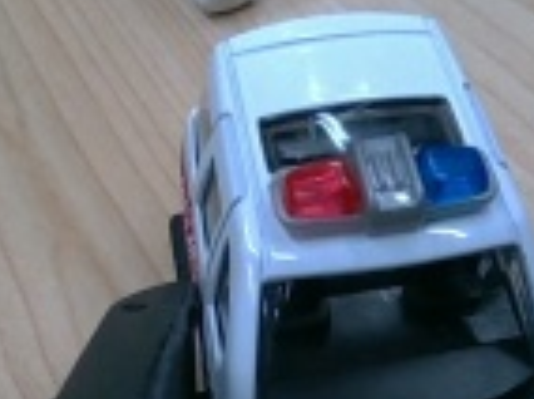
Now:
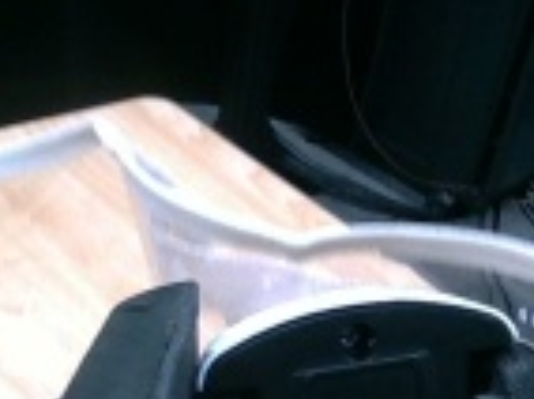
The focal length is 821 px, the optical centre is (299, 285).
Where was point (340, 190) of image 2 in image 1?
out of view
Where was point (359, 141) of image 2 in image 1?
out of view
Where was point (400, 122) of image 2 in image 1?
out of view
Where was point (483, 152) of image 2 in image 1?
out of view
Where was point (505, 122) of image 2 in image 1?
out of view
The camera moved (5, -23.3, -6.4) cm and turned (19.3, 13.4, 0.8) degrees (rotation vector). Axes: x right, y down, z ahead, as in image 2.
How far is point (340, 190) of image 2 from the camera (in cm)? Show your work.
Match in image 1: out of view, so can't triangulate
Estimated depth ≈ 182.7 cm
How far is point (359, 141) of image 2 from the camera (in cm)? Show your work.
Match in image 1: out of view, so can't triangulate
Estimated depth ≈ 185.1 cm
